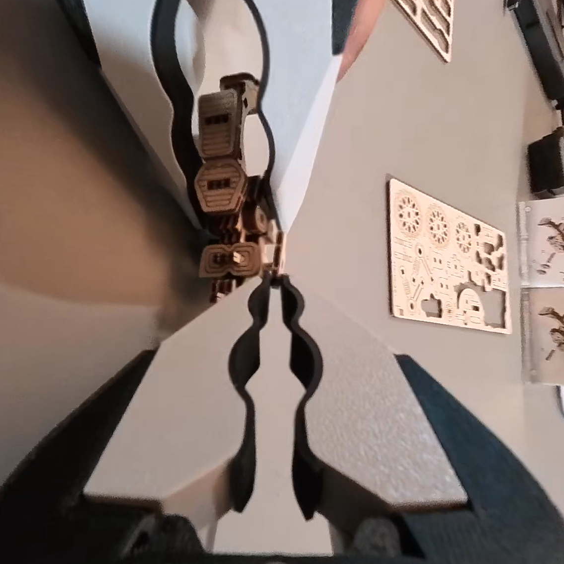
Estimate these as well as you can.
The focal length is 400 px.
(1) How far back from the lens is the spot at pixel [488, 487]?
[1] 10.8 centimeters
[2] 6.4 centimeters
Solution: [2] 6.4 centimeters
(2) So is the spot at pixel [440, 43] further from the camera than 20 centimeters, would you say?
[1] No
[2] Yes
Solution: [2] Yes
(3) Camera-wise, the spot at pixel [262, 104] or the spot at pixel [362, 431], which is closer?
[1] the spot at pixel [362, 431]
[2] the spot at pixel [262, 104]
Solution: [1] the spot at pixel [362, 431]
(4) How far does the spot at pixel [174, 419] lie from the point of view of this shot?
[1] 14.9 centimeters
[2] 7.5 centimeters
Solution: [2] 7.5 centimeters
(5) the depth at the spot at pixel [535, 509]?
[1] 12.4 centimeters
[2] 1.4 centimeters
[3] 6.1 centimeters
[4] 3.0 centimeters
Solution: [3] 6.1 centimeters
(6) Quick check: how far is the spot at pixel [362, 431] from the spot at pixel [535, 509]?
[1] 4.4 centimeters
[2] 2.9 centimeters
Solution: [2] 2.9 centimeters
